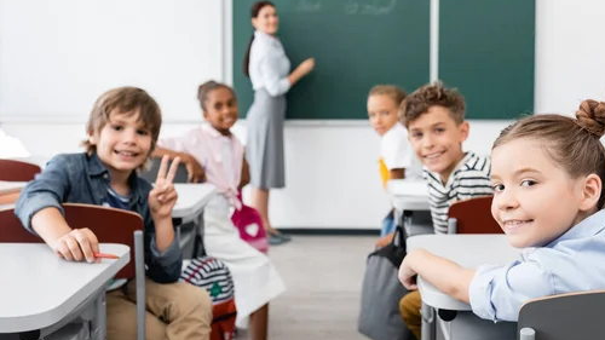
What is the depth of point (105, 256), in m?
1.624
